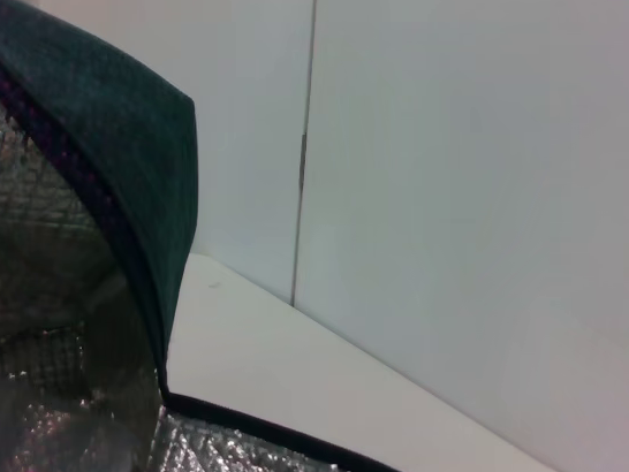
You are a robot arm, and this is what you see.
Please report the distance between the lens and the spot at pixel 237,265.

About 66.0 cm from the camera.

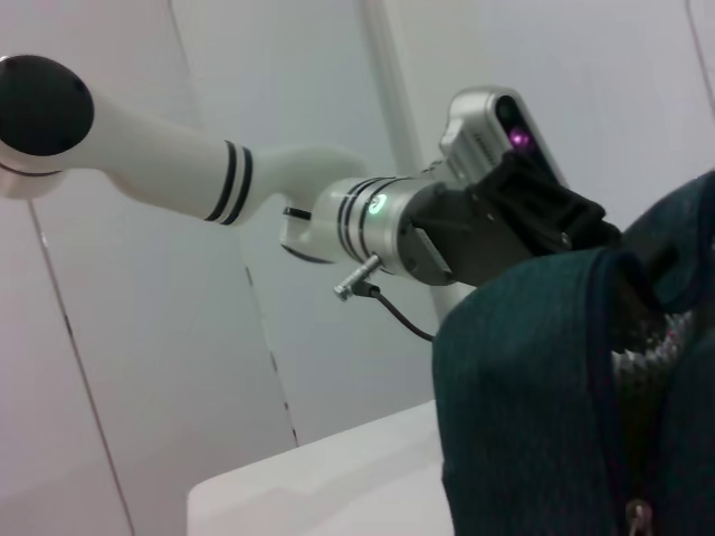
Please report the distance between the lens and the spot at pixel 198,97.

About 141.1 cm from the camera.

